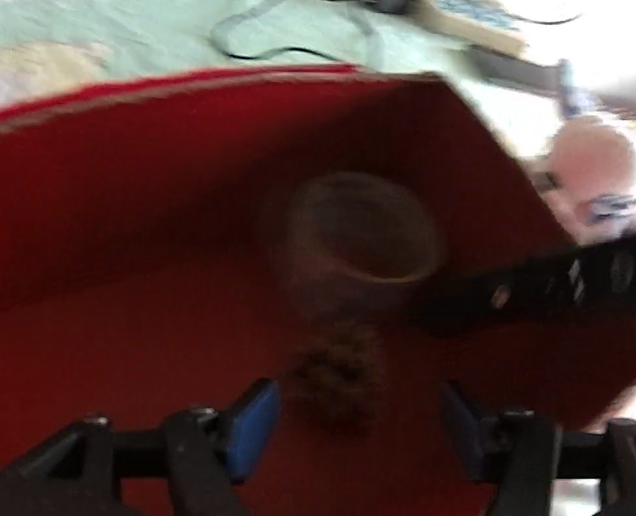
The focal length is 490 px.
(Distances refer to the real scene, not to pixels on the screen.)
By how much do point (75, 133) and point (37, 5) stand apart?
1.352 ft

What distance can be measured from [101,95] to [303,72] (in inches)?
3.64

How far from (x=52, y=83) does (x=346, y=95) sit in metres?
0.29

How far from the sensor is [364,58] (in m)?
0.50

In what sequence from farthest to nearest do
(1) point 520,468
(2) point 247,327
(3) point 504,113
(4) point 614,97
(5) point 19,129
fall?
(4) point 614,97 > (3) point 504,113 > (2) point 247,327 > (5) point 19,129 > (1) point 520,468

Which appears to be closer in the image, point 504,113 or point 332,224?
point 332,224

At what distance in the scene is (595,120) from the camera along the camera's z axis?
0.930 ft

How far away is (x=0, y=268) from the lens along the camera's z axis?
21.6 centimetres

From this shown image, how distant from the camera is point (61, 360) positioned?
23.6 cm

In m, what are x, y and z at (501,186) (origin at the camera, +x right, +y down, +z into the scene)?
(0.091, -0.036, 0.230)

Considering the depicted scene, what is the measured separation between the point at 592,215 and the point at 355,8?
17.08 inches

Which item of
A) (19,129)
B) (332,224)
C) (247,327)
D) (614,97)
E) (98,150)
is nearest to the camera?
(19,129)

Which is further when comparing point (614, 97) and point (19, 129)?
point (614, 97)

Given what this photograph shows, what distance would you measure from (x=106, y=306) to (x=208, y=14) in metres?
0.37

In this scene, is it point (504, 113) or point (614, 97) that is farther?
point (614, 97)

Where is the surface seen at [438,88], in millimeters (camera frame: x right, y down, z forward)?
(65, -94, 251)

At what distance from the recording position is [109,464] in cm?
8.1

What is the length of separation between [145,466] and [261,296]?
7.99 inches

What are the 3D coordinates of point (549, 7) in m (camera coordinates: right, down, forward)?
(0.403, -0.460, 0.724)

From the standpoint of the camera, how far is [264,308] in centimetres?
28.7

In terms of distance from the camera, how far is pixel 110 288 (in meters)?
0.27

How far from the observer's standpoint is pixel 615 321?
183 mm

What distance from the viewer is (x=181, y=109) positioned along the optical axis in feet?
0.65
